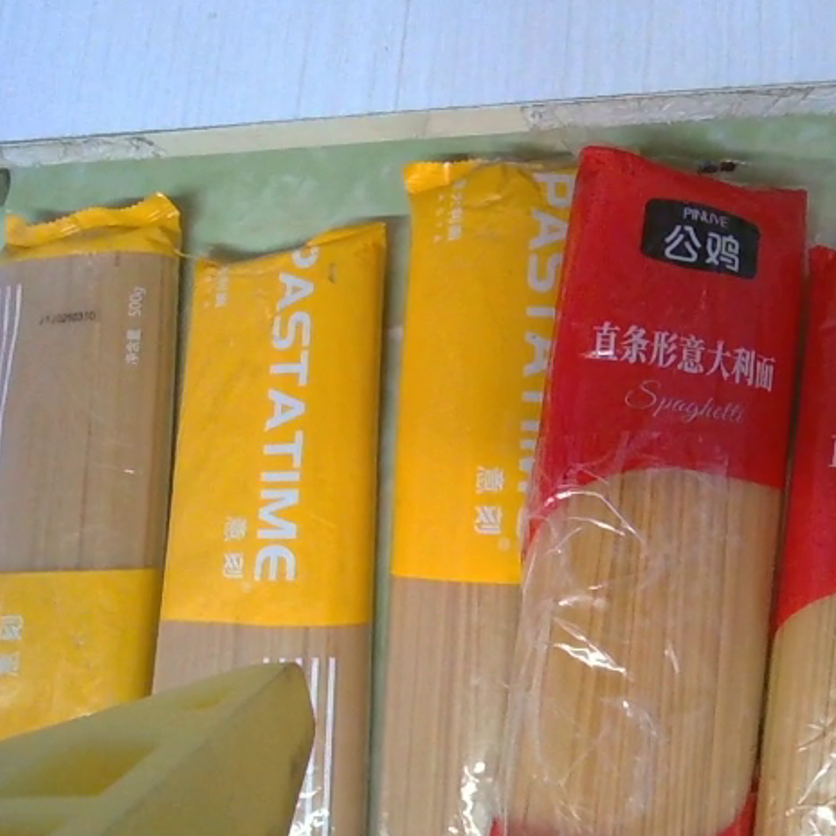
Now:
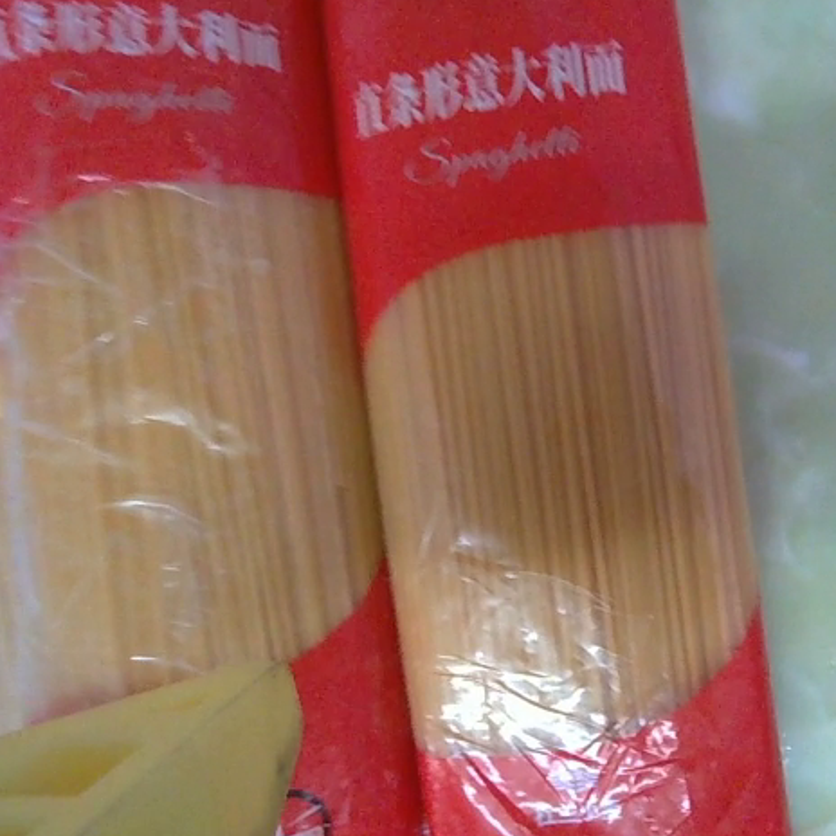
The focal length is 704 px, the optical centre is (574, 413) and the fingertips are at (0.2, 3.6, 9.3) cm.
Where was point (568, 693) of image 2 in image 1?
out of view
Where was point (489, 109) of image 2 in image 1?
out of view
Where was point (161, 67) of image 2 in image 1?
[705, 384]
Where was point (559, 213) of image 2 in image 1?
out of view
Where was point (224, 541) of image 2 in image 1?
[672, 747]
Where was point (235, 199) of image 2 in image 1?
[730, 488]
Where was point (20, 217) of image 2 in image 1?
[593, 472]
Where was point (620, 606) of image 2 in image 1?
out of view
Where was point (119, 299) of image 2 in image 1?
[642, 547]
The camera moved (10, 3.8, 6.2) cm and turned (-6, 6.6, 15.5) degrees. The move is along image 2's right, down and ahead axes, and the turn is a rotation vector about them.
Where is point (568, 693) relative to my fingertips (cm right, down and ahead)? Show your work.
Same point in image 1: out of view, so can't triangulate
Depth by eye ≈ 15.1 cm
Right of the camera = (x - centre x) · depth / focal length = (568 - 574) · 15.1 / 704 = -0.1 cm
Down from the camera = (y - centre y) · depth / focal length = (693 - 413) · 15.1 / 704 = 6.0 cm
From the fingertips = (right, down, depth) - fingertips = (-0.1, 6.0, 15.1) - (0.2, 3.6, 9.3) = (-0.3, 2.4, 5.8) cm
Is that point where the fingertips would close? no
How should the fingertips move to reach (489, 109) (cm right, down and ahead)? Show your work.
Same point in image 1: out of view, so can't triangulate
Depth by eye ≈ 15.3 cm
Right of the camera = (x - centre x) · depth / focal length = (489 - 574) · 15.3 / 704 = -1.8 cm
Down from the camera = (y - centre y) · depth / focal length = (109 - 413) · 15.3 / 704 = -6.6 cm
From the fingertips = (right, down, depth) - fingertips = (-1.8, -6.6, 15.3) - (0.2, 3.6, 9.3) = (-2.0, -10.2, 6.0) cm
Is that point where the fingertips would close? no
